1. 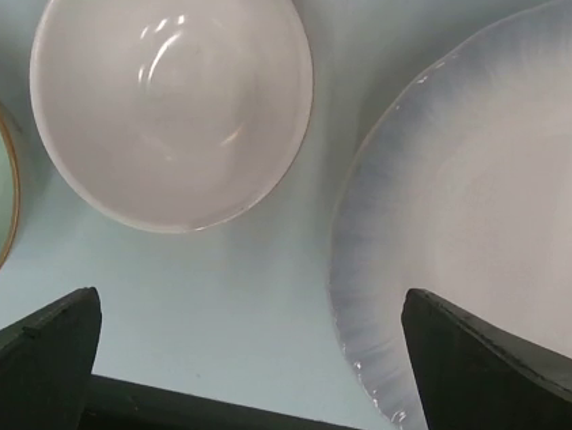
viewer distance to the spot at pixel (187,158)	0.27 meters.
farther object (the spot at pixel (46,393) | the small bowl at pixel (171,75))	The small bowl at pixel (171,75).
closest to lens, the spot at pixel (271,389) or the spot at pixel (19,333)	The spot at pixel (19,333).
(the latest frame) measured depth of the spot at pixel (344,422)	0.28 meters.
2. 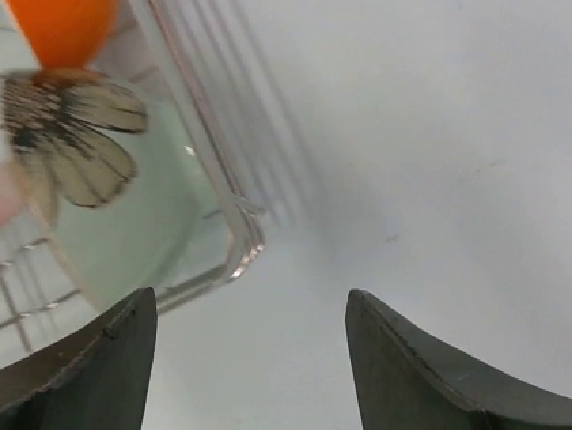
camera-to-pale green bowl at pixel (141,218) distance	0.22 meters.
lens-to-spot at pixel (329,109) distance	0.29 meters.
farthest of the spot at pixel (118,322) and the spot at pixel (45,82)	The spot at pixel (45,82).
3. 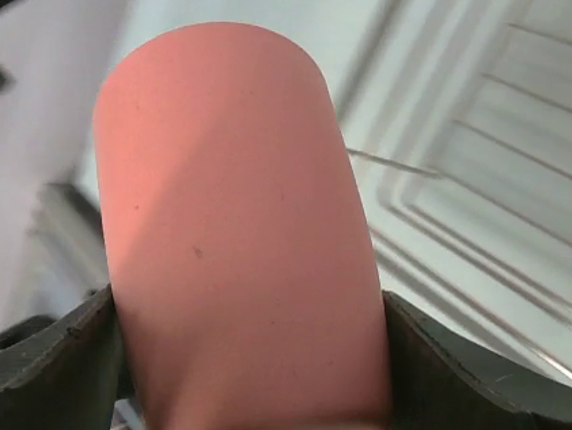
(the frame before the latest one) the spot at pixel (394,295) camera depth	0.28 meters.
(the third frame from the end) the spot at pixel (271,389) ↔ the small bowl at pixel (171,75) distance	0.17 meters.
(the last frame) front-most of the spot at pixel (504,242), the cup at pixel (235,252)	The cup at pixel (235,252).
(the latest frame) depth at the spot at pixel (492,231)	0.33 meters.
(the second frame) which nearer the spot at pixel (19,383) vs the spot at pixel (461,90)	The spot at pixel (19,383).
